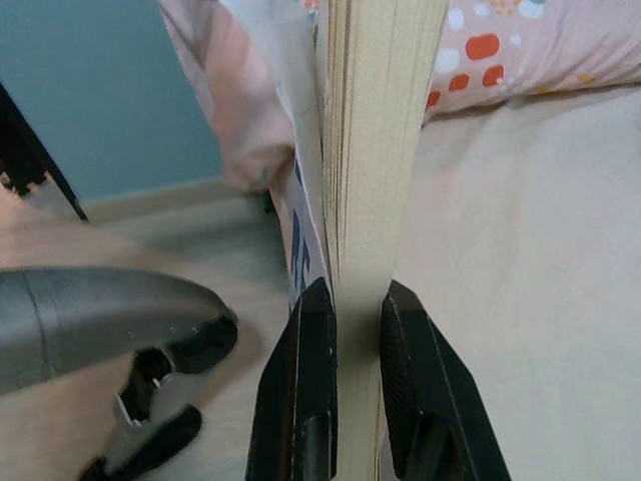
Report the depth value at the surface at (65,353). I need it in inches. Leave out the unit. 13.6
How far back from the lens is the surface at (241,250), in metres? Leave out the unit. 0.936
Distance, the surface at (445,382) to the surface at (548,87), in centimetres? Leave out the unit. 49.6
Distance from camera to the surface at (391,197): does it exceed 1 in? yes
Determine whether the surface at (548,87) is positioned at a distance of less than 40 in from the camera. yes
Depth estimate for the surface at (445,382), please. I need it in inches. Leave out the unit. 2.8
